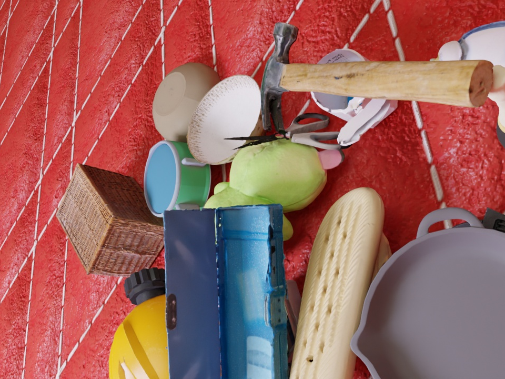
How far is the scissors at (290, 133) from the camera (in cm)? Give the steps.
Edges: (224, 138), (350, 145)
Actual span parallel to the image plane ~ 16.0 cm
Span in pixels = sqrt((350 - 224)**2 + (145 - 138)**2) = 126 px
Focal length ~ 480 px
Distance from the camera = focal length * actual span / span in pixels = 480 * 16.0 / 126 = 61.0 cm
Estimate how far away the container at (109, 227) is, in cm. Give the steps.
Edges: (109, 171), (109, 275)
Actual span parallel to the image plane ~ 17.9 cm
Span in pixels = 275 - 171 = 104 px
Distance from the camera = focal length * actual span / span in pixels = 480 * 17.9 / 104 = 82.6 cm
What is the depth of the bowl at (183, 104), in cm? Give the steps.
Edges: (205, 64), (163, 138)
Actual span parallel to the image plane ~ 14.9 cm
Span in pixels = sqrt((205 - 163)**2 + (138 - 64)**2) = 85 px
Distance from the camera = focal length * actual span / span in pixels = 480 * 14.9 / 85 = 84.1 cm
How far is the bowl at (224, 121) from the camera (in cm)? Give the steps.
Edges: (224, 79), (224, 164)
Actual span parallel to the image plane ~ 12.7 cm
Span in pixels = 164 - 79 = 85 px
Distance from the camera = focal length * actual span / span in pixels = 480 * 12.7 / 85 = 71.7 cm
